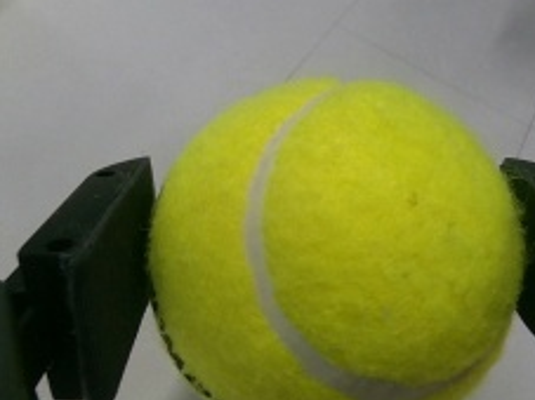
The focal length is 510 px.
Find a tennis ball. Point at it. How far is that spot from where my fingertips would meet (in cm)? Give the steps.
Where the fingertips would meet: at (314, 215), depth ≈ 10.8 cm
Tennis ball: at (335, 262), depth ≈ 6.0 cm
Forward = object depth − fingertip depth = 6.0 − 10.8 = -4.8 cm
Right of the fingertips ≈ 0.0 cm
Down from the fingertips ≈ 0.8 cm
Total distance = √(forward² + right² + down²) = √((-4.8)² + 0.0² + 0.8²) = 4.9 cm
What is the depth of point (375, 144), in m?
0.06
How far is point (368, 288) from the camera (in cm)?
6.0
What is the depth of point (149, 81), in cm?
18.8
